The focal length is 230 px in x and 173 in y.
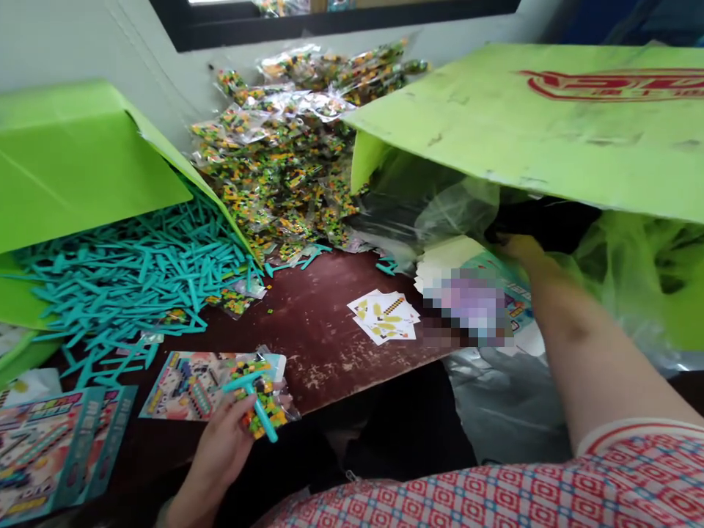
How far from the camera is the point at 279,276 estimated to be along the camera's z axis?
596mm

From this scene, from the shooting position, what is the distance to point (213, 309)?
1.748ft

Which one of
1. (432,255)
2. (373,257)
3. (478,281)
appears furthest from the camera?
(373,257)

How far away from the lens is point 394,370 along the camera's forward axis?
45.3 cm

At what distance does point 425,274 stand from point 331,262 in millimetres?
238

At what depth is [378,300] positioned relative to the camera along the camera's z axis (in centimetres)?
54.0

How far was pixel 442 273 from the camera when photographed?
0.514m

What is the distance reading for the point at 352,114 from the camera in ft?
1.276

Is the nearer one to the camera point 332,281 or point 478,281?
point 478,281

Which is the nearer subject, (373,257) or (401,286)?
(401,286)

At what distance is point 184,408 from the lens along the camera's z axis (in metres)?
0.381

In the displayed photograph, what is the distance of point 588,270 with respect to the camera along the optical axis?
540 mm

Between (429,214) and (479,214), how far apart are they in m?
0.104

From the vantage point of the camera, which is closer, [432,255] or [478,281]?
[478,281]

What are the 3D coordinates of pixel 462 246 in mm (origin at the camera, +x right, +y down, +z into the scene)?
(255, -54, 560)

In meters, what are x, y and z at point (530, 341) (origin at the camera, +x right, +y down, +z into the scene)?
(0.322, 0.185, 0.443)

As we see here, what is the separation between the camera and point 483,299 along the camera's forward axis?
1.585 feet

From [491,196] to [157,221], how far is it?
0.742 meters

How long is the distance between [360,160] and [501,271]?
0.419 metres

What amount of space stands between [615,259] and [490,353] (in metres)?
0.352

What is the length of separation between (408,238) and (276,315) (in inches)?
15.77

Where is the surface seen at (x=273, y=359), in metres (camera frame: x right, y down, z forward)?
(-0.145, 0.233, 0.424)

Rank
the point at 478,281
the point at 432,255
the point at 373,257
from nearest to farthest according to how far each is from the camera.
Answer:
the point at 478,281
the point at 432,255
the point at 373,257
